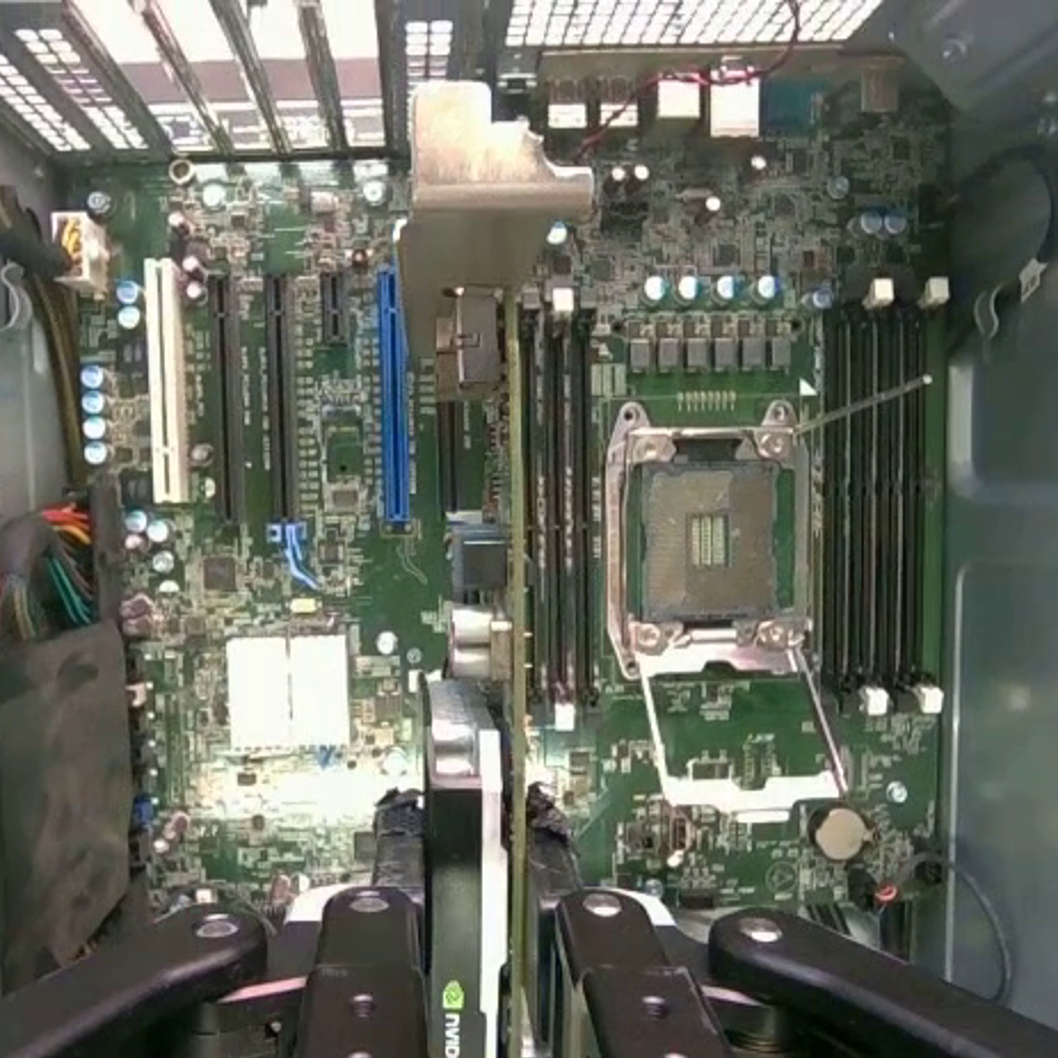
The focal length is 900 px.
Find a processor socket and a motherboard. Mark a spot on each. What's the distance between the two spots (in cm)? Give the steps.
Processor socket: pixel (704, 501), depth ≈ 33.4 cm
Motherboard: pixel (730, 341), depth ≈ 32.6 cm
Difference in the image plane ≈ 5.8 cm
Depth difference = 33.4 - 32.6 = 0.8 cm
Distance = √(difference in the image plane² + depth difference²) = √(5.8² + 0.8²) = 5.9 cm
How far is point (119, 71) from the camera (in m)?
0.258
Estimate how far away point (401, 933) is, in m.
0.098
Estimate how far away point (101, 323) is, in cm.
32.8
